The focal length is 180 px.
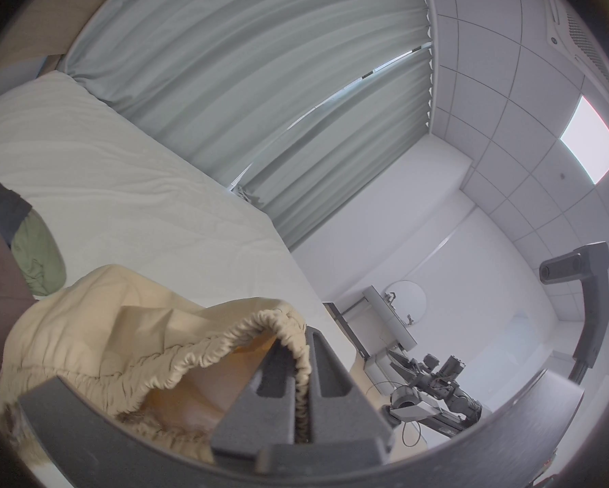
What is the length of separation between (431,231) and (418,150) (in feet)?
3.976

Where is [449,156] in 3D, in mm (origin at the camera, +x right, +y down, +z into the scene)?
(2099, -1232, 1942)

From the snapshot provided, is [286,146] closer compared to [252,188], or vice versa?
[286,146]

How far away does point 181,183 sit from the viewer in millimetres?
709

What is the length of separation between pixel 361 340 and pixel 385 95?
3.083m

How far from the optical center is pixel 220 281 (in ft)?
1.772

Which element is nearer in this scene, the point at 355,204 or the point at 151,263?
the point at 151,263

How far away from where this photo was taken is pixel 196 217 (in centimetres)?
65.4

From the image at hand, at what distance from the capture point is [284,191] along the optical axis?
5.547 ft

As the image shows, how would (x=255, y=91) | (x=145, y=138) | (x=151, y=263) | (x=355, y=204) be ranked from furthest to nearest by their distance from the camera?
(x=355, y=204) → (x=255, y=91) → (x=145, y=138) → (x=151, y=263)

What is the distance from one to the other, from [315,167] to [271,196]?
1.696ft

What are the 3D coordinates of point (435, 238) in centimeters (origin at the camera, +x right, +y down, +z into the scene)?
(202.0, -7.4, 235.3)

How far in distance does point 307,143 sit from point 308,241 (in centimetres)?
135.1

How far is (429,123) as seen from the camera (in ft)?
6.302

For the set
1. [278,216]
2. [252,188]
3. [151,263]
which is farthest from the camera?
[278,216]

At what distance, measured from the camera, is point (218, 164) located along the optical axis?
1.112 meters

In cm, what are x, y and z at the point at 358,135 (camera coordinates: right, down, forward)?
(54.4, -105.9, 152.5)

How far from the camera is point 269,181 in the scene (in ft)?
4.706

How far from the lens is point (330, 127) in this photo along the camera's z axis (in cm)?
127.7

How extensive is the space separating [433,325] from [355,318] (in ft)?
3.887

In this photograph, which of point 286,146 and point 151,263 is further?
point 286,146

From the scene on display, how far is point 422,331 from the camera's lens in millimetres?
2139

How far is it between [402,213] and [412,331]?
169.8 centimetres
